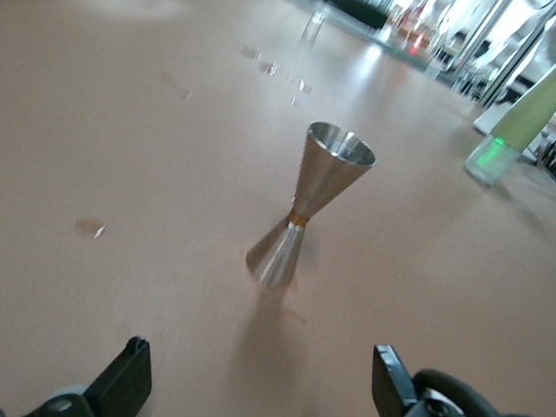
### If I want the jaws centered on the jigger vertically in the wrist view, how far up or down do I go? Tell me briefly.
59 mm up.

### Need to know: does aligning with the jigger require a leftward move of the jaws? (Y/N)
N

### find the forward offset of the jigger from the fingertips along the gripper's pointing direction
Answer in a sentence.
That'd be 106 mm.

